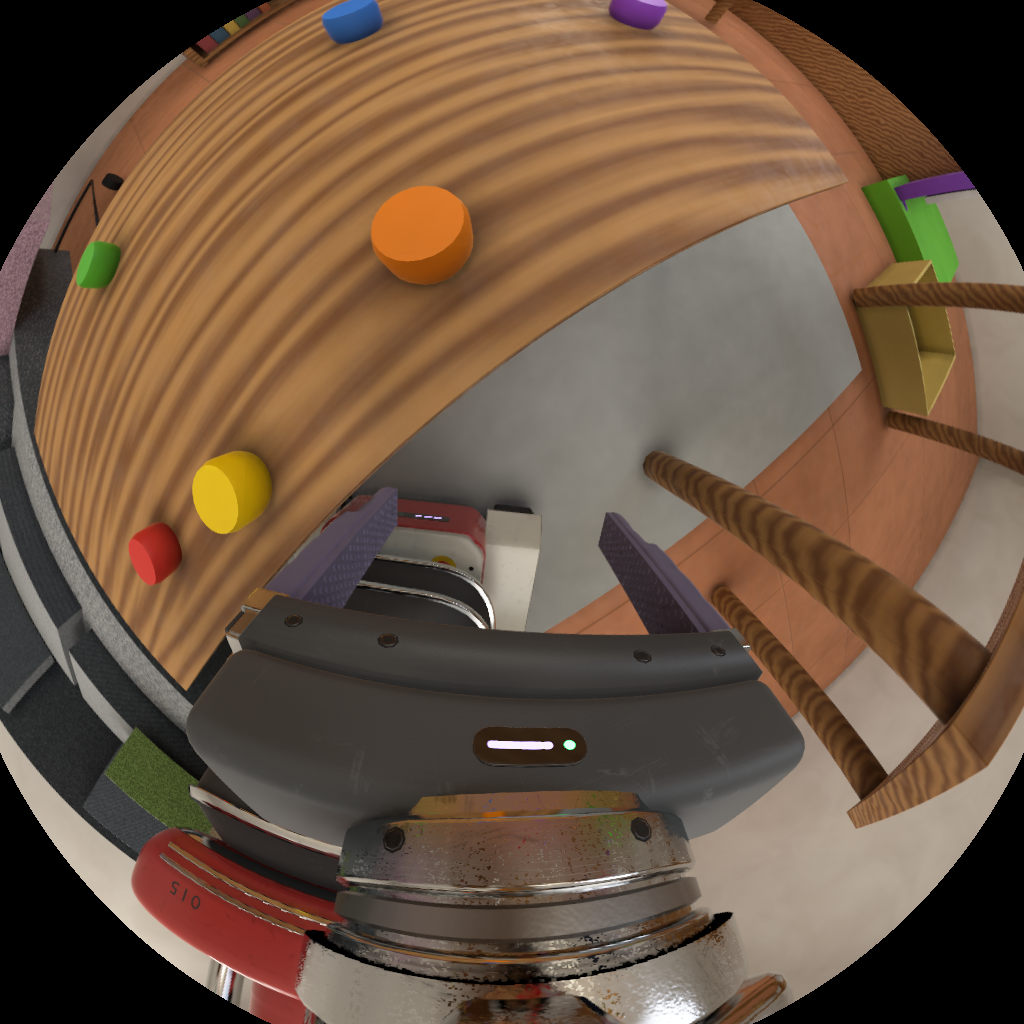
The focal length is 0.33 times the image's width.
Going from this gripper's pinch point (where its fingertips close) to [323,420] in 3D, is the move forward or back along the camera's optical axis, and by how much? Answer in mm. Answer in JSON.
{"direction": "forward", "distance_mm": 38}

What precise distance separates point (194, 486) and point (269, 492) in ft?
0.247

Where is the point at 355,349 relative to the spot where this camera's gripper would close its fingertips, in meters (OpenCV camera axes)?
(-0.117, -0.132, 0.020)

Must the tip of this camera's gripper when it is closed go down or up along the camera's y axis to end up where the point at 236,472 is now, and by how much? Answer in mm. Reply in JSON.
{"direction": "up", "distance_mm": 36}

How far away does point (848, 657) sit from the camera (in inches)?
45.96

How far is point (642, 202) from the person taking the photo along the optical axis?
19.0 centimetres

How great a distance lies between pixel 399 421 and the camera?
0.251 metres

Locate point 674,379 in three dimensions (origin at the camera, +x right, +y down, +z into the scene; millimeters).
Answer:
(357, -291, 652)

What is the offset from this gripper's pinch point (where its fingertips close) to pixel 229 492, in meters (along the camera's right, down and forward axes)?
(-0.221, -0.019, 0.000)

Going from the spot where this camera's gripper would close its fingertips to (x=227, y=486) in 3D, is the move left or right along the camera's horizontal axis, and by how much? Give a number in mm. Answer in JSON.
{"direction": "left", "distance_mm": 222}

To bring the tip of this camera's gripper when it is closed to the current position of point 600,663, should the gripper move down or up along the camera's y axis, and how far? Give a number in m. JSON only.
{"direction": "down", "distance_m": 0.030}

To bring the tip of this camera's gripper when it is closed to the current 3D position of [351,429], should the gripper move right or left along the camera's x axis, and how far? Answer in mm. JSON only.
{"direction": "left", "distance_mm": 124}

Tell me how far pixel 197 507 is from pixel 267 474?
0.076 meters

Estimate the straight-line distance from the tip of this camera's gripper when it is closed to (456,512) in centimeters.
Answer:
42.9

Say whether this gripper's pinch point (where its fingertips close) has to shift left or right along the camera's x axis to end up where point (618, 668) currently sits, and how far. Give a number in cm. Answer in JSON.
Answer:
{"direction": "right", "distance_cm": 3.0}

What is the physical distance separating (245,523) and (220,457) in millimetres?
62

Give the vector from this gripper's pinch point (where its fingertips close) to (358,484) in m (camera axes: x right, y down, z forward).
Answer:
(-0.123, -0.027, 0.060)

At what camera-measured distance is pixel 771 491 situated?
77.4 centimetres

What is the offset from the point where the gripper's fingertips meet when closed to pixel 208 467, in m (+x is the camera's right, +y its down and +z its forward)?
(-0.242, -0.040, -0.008)

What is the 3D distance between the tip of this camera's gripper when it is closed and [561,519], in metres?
0.557
